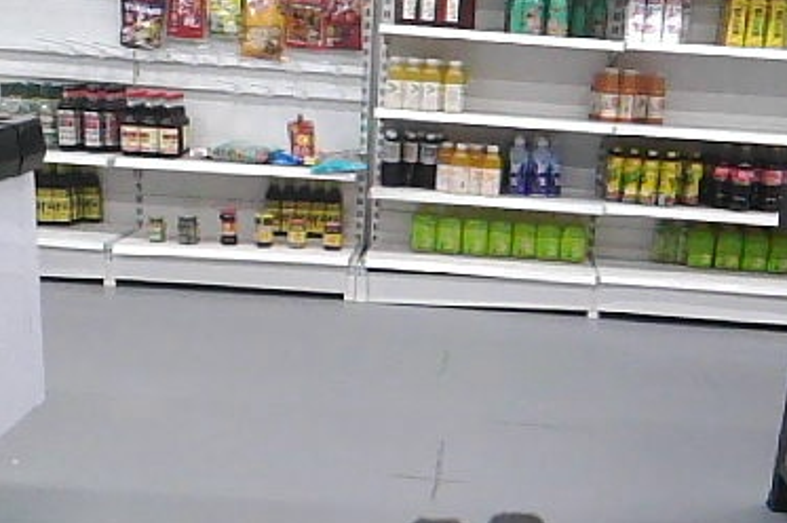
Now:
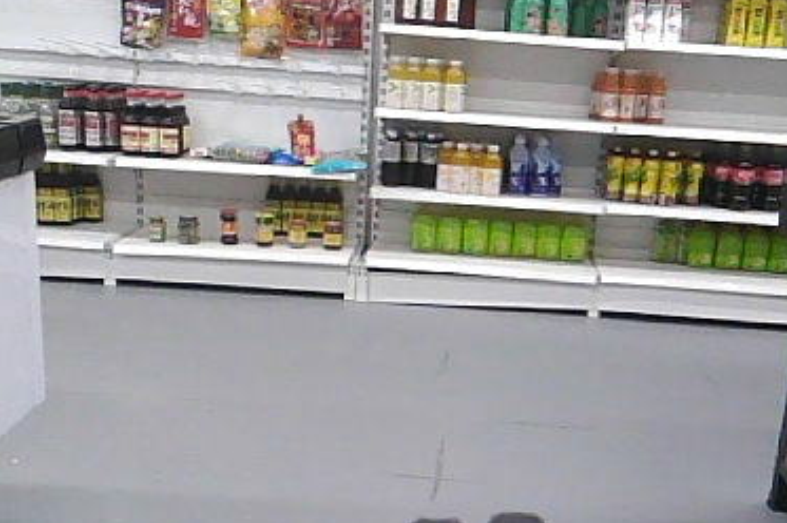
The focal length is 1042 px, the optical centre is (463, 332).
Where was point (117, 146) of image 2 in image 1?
[116, 146]
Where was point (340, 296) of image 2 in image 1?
[340, 296]
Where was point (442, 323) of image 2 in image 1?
[441, 324]
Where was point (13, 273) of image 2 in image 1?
[13, 273]
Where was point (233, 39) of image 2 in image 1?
[232, 39]
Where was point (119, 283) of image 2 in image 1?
[118, 283]
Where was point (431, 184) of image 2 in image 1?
[430, 184]
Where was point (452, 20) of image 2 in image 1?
[452, 20]
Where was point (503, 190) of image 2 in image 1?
[502, 191]
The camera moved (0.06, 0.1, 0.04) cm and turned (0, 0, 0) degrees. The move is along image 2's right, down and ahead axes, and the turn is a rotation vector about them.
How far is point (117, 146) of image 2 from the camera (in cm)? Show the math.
Match in image 1: (116, 146)
Lens distortion: small
Corrected for the turn = (116, 146) rotated by (0, 0, 0) degrees = (116, 146)
Parallax in x = 116 − 117 = -1 px, too small to triangulate
Depth ≈ 392.2 cm
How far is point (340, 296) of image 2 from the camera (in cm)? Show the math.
Match in image 1: (340, 296)
Lens distortion: small
Corrected for the turn = (340, 296) rotated by (0, 0, 0) degrees = (340, 296)
Parallax in x = 340 − 340 = 0 px, too small to triangulate
Depth ≈ 397.1 cm
